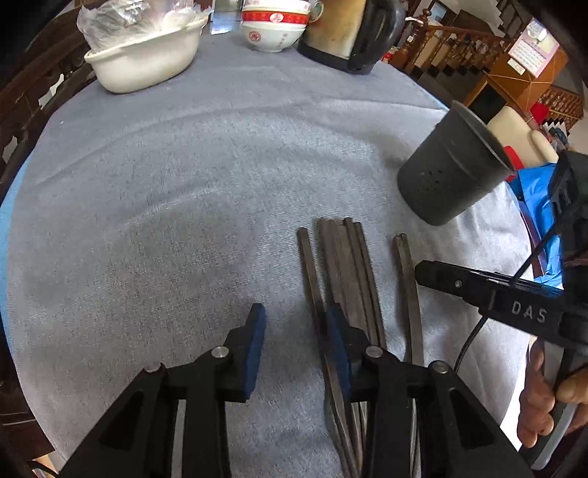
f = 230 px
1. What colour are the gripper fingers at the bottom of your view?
The gripper fingers are black.
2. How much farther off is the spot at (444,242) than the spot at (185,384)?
127 mm.
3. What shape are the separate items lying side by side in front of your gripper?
Long, thin sticks
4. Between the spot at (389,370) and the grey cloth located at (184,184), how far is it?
170 mm.
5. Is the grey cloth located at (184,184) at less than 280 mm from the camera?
Yes.
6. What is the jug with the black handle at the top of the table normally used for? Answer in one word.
Pouring
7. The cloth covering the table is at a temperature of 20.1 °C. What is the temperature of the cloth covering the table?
20.1 °C
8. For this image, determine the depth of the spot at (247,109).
197 mm.
